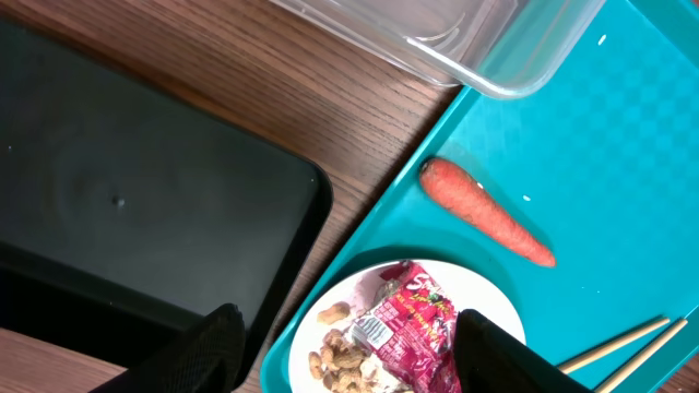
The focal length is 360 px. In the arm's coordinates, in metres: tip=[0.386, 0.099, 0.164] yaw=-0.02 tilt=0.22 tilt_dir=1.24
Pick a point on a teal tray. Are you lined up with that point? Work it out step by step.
Teal tray: at (581, 152)
Where the gripper would land: (334, 188)
Gap right in the image ≈ 0.181 m
Gap up in the image ≈ 0.028 m
Image right, in the arm's axes = (cos(yaw), sin(yaw)) = (cos(-0.02), sin(-0.02)) = (1.000, -0.020)
Image up, in the arm's axes = (-sin(yaw), cos(yaw)) = (0.020, 1.000)
Move = gap right × image right + gap up × image up = 0.181 × (1.000, -0.020) + 0.028 × (0.020, 1.000) = (0.182, 0.024) m
Target = tip + move = (0.386, 0.099) + (0.182, 0.024) = (0.568, 0.123) m
Distance to move = √(0.182² + 0.024²) = 0.184 m
Lined up (within 0.02 m)? 0.184 ≥ 0.02, so no
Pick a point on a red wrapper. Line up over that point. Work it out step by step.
Red wrapper: at (406, 328)
Where the gripper would land: (334, 188)
Gap right in the image ≈ 0.055 m
Gap up in the image ≈ -0.105 m
Image right, in the arm's axes = (cos(yaw), sin(yaw)) = (cos(-0.02), sin(-0.02)) = (1.000, -0.020)
Image up, in the arm's axes = (-sin(yaw), cos(yaw)) = (0.020, 1.000)
Move = gap right × image right + gap up × image up = 0.055 × (1.000, -0.020) + (-0.105) × (0.020, 1.000) = (0.053, -0.106) m
Target = tip + move = (0.386, 0.099) + (0.053, -0.106) = (0.439, -0.007) m
Distance to move = √(0.053² + (-0.106)²) = 0.119 m
Lined up before moving (within 0.02 m)? 0.119 ≥ 0.02, so no
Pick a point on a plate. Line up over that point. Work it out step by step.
Plate: at (472, 293)
Where the gripper would land: (334, 188)
Gap right in the image ≈ 0.104 m
Gap up in the image ≈ -0.078 m
Image right, in the arm's axes = (cos(yaw), sin(yaw)) = (cos(-0.02), sin(-0.02)) = (1.000, -0.020)
Image up, in the arm's axes = (-sin(yaw), cos(yaw)) = (0.020, 1.000)
Move = gap right × image right + gap up × image up = 0.104 × (1.000, -0.020) + (-0.078) × (0.020, 1.000) = (0.102, -0.080) m
Target = tip + move = (0.386, 0.099) + (0.102, -0.080) = (0.488, 0.019) m
Distance to move = √(0.102² + (-0.080)²) = 0.130 m
Lined up before moving (within 0.02 m)? 0.130 ≥ 0.02, so no
